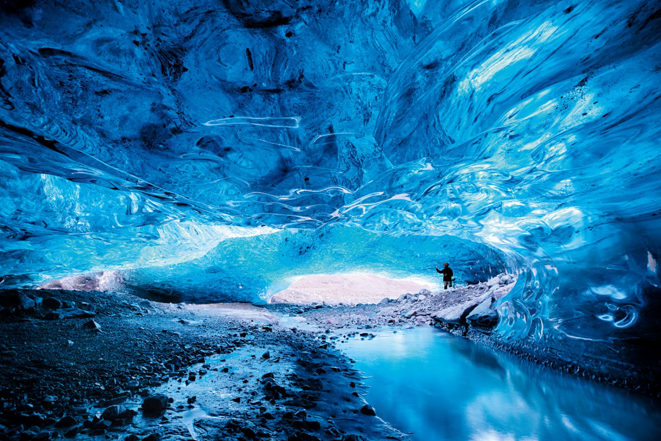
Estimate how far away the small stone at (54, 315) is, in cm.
446.5
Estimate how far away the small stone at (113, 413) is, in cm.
189.5
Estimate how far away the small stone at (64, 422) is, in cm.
180.1
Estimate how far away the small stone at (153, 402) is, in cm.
210.2
